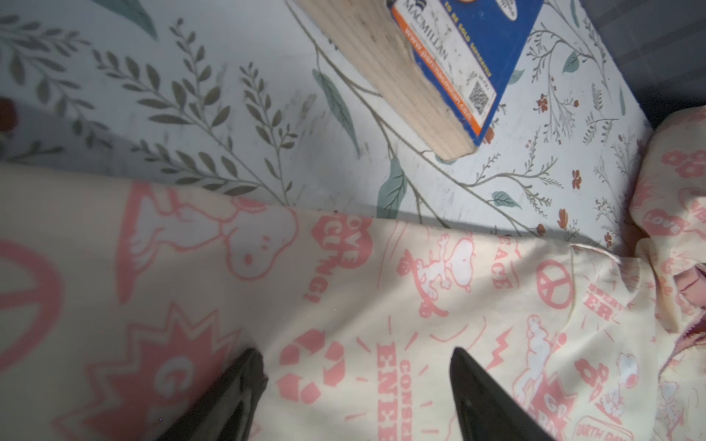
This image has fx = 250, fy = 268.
Estimate the distance from the camera to the surface at (x=543, y=43).
=> around 19.7cm
How far away does the surface at (x=310, y=300) sit from the point where this was shot?
=> around 10.6cm
Taking 30cm as the threshold, is the surface at (x=489, y=253) beyond it from the camera? Return a boolean.
=> false
The surface at (x=288, y=243) vs the surface at (x=391, y=150): is the first one nearer the camera? Return a boolean.
=> true
Distance of the surface at (x=425, y=391) from camera < 10cm? Return a boolean.
=> false
what is distance of the surface at (x=353, y=286) to the camera
=> around 11.6cm
So how far is the surface at (x=489, y=253) from the surface at (x=425, y=391)?
=> around 8.4cm
